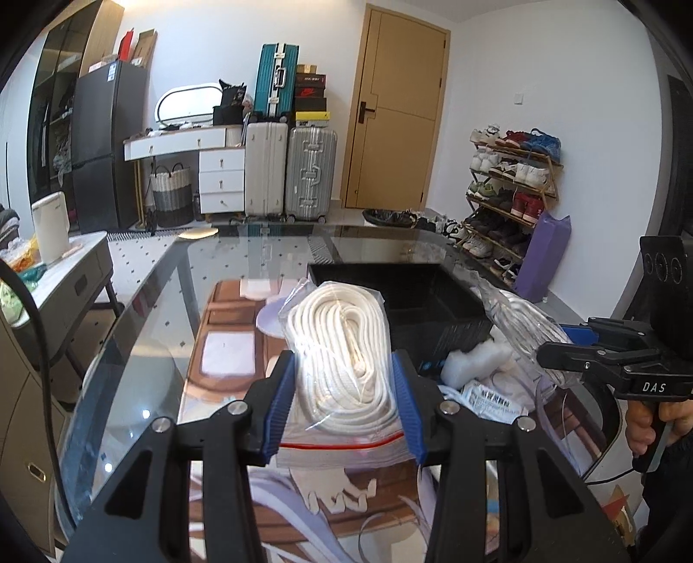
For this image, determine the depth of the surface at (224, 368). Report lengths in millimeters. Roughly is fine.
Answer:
Approximately 234 mm.
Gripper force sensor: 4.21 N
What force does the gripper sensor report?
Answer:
The gripper force sensor reports 4.21 N.
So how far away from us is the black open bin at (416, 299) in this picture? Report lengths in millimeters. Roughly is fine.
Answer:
Approximately 350 mm.
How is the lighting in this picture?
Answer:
The room is brightly and fairly evenly lit, so most things are easy to see.
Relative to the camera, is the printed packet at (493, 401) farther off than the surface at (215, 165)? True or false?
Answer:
False.
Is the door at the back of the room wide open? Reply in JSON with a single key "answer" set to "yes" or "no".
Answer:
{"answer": "no"}
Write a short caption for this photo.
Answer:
A gripper reaches toward a clear bag of coiled white cord on a glass table in a lived-in room.
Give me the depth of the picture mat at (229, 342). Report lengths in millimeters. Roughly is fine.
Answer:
Approximately 265 mm.
